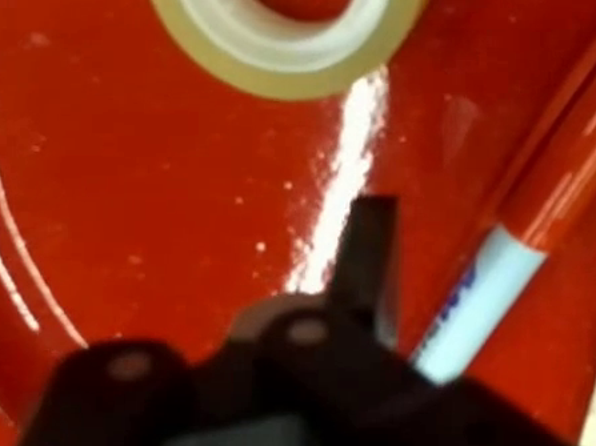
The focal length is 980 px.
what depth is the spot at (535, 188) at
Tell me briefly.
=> Roughly 0.166 m from the viewpoint.
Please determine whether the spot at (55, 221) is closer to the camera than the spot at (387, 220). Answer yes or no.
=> no
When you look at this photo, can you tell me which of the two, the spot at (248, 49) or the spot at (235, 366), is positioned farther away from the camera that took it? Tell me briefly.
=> The spot at (248, 49) is the more distant one.
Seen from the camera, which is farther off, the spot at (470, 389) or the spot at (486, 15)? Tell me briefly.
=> The spot at (486, 15) sits farther back.
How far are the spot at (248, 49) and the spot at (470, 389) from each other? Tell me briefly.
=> Around 0.084 m.
